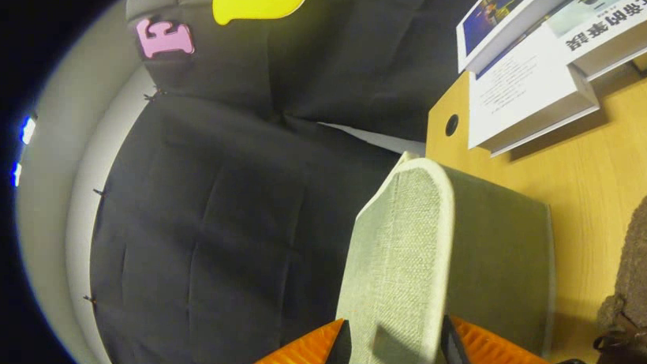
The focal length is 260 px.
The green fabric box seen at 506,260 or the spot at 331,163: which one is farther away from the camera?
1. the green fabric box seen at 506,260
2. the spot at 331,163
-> 2.
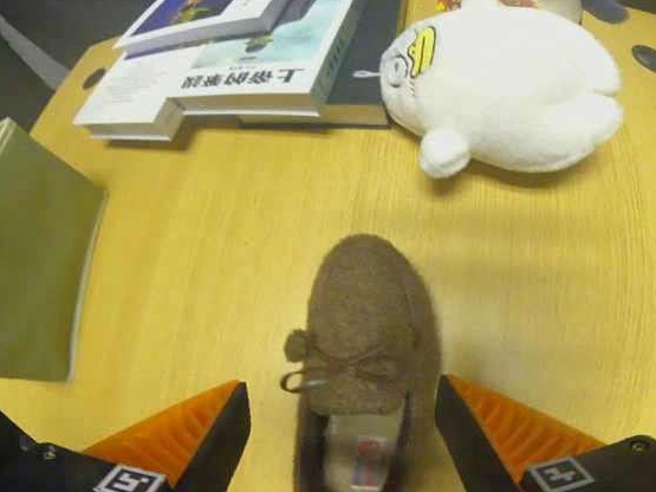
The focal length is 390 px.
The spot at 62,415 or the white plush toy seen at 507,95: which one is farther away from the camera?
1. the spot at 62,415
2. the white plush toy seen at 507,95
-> 1.
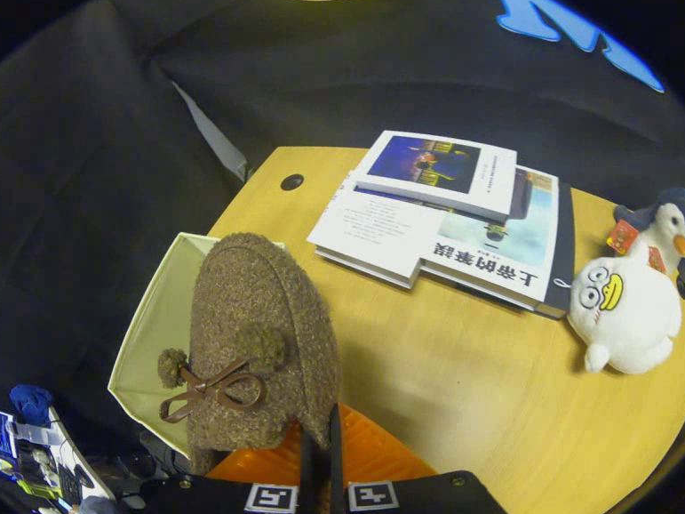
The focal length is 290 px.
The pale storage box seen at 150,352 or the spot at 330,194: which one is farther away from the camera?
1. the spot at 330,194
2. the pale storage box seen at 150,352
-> 1.
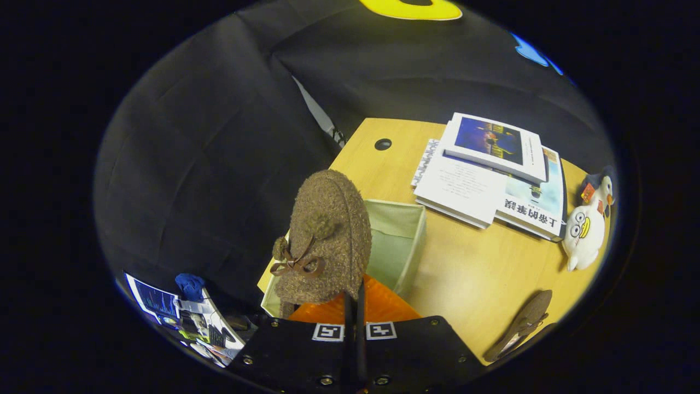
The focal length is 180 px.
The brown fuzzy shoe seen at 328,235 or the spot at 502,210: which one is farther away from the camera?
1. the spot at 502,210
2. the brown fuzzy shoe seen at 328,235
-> 1.
